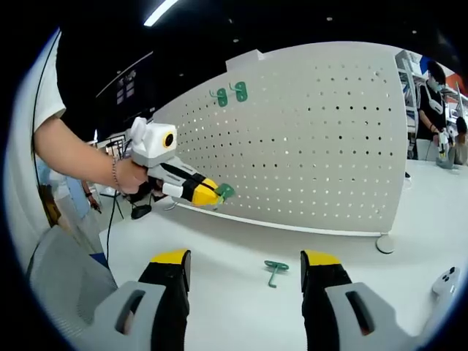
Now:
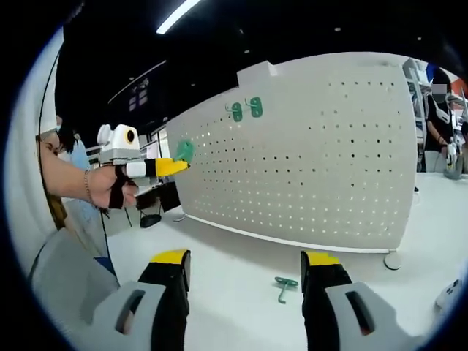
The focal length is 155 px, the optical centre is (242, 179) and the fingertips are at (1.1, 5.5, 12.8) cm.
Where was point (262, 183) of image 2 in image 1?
[248, 166]
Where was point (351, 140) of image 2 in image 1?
[338, 122]
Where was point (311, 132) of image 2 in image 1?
[298, 114]
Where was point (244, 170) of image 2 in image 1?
[230, 155]
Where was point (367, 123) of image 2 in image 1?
[354, 105]
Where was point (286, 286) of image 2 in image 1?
[276, 270]
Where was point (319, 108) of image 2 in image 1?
[305, 91]
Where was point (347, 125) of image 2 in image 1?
[334, 107]
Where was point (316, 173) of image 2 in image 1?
[304, 155]
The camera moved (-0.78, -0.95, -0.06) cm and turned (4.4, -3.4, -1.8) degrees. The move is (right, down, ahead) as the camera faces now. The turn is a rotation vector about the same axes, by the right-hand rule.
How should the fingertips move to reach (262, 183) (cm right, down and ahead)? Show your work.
Match in image 1: (248, 166)
Lens distortion: small
Corrected for the turn = (248, 166) rotated by (-4.4, 3.4, 1.8) degrees = (257, 178)
Parallax in x = 257 - 262 = -5 px, too small to triangulate
Estimated depth ≈ 34.4 cm
Right of the camera = (x - centre x) · depth / focal length = (262 - 242) · 34.4 / 155 = 4.4 cm
Down from the camera = (y - centre y) · depth / focal length = (183 - 179) · 34.4 / 155 = 0.9 cm
Offset = (right, down, depth) - fingertips = (4.4, 0.9, 34.4) - (1.1, 5.5, 12.8) = (3.3, -4.6, 21.6) cm
Between the fingers? no
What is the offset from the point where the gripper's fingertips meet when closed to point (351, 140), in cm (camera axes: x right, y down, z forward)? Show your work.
Match in image 1: (338, 122)
Lens distortion: too large to triangulate
Estimated depth ≈ 21.3 cm
Right of the camera ≈ 18.7 cm
Down from the camera ≈ -6.7 cm
Offset = (right, down, depth) - fingertips = (18.7, -6.7, 21.3) - (1.1, 5.5, 12.8) = (17.6, -12.2, 8.5) cm
Between the fingers? no
